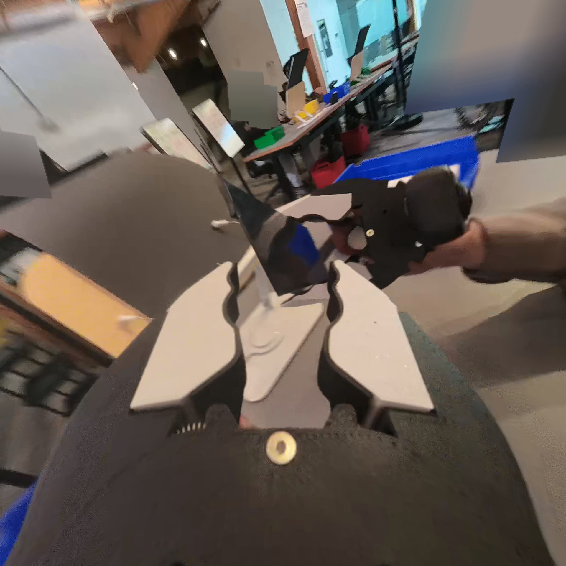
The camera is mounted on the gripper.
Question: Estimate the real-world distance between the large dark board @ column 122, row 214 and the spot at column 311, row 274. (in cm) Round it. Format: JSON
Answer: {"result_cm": 34}

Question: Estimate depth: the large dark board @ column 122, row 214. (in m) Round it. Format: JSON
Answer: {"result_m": 0.38}

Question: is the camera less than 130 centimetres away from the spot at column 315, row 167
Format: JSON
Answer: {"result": false}

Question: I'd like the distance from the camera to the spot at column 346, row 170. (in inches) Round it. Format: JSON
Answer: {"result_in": 26}

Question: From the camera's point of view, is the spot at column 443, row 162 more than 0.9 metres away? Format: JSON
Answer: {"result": false}

